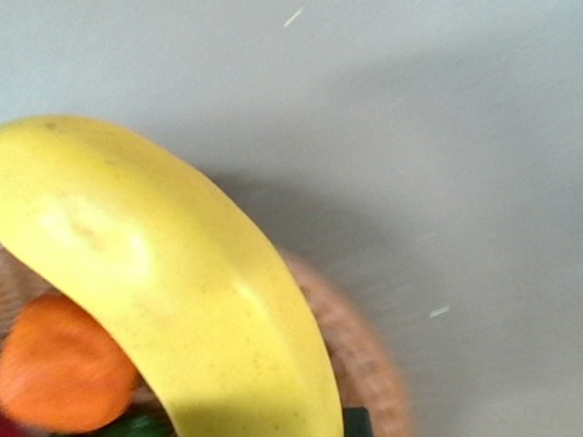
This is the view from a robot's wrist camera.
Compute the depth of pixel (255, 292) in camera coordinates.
11.0 cm
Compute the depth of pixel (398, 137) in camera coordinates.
29.3 cm
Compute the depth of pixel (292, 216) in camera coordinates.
31.3 cm
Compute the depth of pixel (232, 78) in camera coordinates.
29.5 cm
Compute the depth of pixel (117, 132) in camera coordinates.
12.0 cm
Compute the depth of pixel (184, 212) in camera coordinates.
11.0 cm
